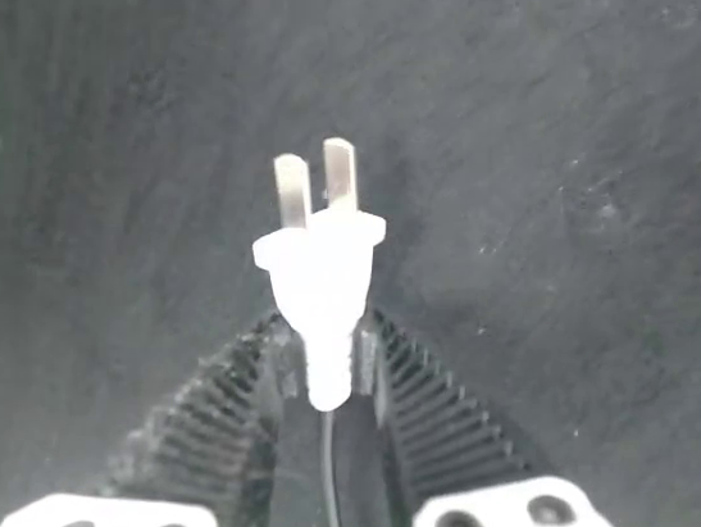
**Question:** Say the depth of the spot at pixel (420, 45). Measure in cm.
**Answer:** 12.3

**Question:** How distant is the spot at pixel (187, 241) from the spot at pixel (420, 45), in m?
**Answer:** 0.067

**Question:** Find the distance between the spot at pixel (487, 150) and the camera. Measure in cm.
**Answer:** 13.0

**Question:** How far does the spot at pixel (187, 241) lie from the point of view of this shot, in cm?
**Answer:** 13.2

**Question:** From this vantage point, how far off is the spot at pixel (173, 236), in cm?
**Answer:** 13.1

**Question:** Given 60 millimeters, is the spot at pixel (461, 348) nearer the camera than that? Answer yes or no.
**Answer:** no

